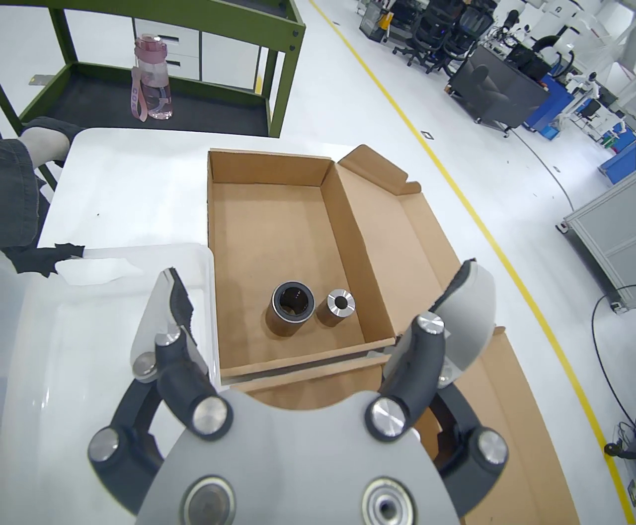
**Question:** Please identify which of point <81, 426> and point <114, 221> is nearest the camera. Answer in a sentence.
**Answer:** Checking point <81, 426> against point <114, 221>, the one with less depth is point <81, 426>.

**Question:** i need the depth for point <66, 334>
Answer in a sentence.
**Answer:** From the look of it, point <66, 334> is 258 millimetres from the camera.

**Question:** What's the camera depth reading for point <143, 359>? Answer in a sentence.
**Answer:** From the viewpoint of this photo, point <143, 359> is 81 millimetres away.

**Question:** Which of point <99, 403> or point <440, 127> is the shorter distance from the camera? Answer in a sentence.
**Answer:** Checking point <99, 403> against point <440, 127>, the one with less depth is point <99, 403>.

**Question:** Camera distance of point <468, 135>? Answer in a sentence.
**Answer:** The camera sees point <468, 135> at a depth of 2498 millimetres.

